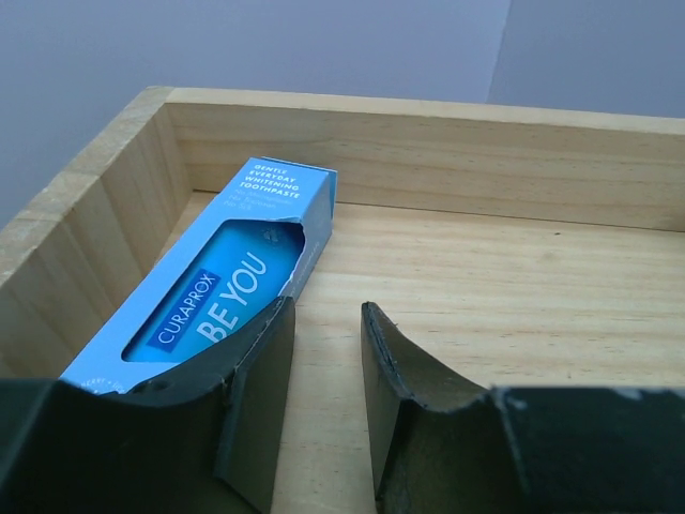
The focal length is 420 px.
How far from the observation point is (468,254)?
18.9 cm

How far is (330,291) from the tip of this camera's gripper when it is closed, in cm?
2.4

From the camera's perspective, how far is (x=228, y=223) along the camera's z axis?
14.6 centimetres

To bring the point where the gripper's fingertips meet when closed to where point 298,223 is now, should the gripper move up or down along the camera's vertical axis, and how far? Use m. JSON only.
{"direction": "up", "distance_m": 0.032}

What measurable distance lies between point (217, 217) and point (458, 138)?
10.5 cm

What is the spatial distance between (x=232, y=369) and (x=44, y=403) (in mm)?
53

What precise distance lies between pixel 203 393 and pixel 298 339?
0.295ft

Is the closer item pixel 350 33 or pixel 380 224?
pixel 380 224

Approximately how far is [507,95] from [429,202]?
32.4 centimetres

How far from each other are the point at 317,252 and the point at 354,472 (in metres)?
0.087

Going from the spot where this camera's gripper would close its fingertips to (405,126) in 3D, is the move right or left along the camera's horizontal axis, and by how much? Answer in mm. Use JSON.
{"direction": "right", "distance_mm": 32}

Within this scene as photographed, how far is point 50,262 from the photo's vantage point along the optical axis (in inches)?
4.81

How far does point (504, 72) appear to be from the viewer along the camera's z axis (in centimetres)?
44.5

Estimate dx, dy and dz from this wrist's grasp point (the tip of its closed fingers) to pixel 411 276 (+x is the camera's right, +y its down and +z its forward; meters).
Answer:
(0.035, -0.011, 0.029)

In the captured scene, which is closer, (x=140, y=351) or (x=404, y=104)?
(x=140, y=351)

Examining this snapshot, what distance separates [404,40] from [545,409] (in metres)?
0.441

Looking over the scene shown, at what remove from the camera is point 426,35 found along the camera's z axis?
0.406 metres

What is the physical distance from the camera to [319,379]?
0.145 m

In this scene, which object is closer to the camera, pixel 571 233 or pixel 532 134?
pixel 532 134

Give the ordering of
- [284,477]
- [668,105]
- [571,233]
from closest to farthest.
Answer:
[284,477] → [571,233] → [668,105]

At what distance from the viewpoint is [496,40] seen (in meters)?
0.427

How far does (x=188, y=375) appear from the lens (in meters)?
0.081

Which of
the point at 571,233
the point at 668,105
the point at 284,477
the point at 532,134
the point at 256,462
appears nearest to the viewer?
the point at 256,462

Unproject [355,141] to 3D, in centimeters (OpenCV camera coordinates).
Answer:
(0.7, -5.3, 18.5)

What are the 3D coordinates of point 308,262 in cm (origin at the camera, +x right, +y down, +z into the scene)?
(-1.2, 0.0, 16.8)

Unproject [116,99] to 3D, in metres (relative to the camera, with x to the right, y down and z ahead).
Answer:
(-0.222, -0.161, 0.412)

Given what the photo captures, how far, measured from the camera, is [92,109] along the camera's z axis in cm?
41.4
